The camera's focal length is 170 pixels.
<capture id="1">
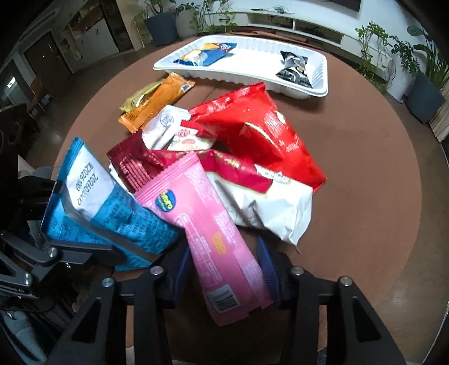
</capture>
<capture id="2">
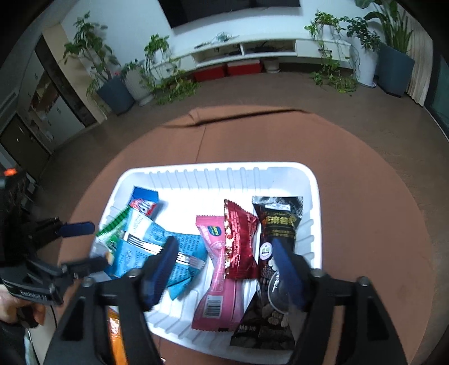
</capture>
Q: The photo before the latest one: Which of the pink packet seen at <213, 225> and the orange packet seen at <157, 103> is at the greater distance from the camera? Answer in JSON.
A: {"value": "orange packet"}
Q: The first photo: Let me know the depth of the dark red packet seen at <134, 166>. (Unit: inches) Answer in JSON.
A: {"value_in": 4.2}
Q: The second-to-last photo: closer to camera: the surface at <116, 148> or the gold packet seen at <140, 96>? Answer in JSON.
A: {"value": "surface at <116, 148>"}
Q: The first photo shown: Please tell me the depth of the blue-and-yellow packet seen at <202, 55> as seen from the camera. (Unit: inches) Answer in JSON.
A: {"value_in": 8.2}
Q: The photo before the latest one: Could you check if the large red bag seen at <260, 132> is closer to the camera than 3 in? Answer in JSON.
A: {"value": false}
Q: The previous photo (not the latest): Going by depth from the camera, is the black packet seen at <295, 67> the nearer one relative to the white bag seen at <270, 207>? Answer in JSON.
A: {"value": false}
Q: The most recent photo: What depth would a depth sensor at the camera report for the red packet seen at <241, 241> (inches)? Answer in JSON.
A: {"value_in": 5.7}
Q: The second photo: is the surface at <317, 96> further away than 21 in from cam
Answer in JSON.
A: {"value": true}
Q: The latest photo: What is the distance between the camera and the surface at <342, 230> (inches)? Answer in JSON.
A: {"value_in": 5.7}
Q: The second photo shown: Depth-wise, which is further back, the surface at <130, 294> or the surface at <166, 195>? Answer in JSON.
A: {"value": "surface at <166, 195>"}
